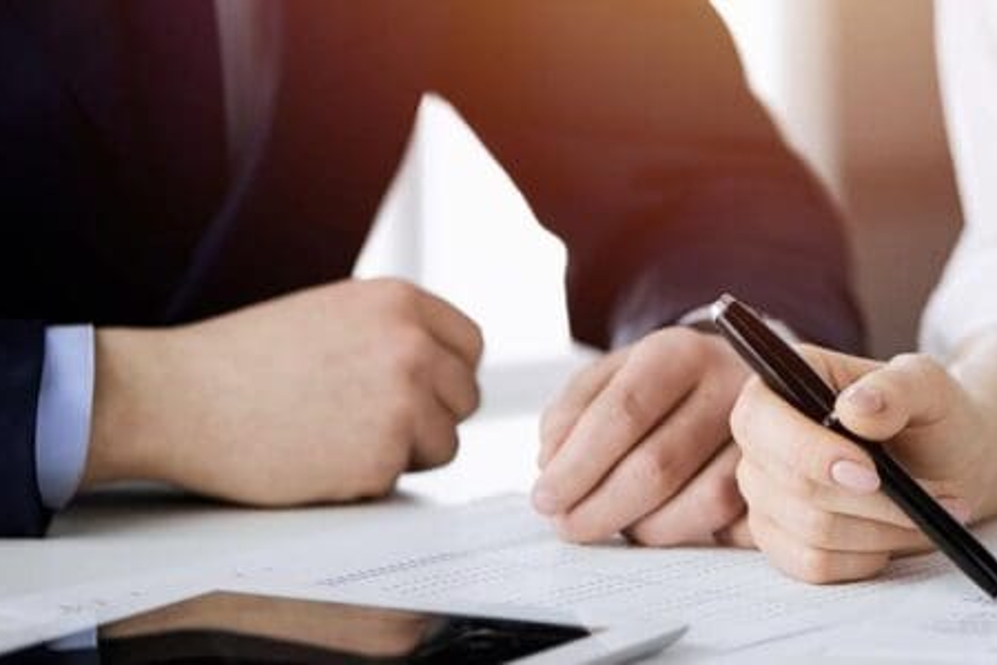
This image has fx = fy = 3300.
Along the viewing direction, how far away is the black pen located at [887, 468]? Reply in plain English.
Maybe 3.2ft.
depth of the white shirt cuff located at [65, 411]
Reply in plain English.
3.7ft, roughly.
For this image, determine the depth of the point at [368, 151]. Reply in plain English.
4.8ft or so.
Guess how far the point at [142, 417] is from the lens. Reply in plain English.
3.7ft, roughly.
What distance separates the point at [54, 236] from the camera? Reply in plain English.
It's about 4.5ft away.
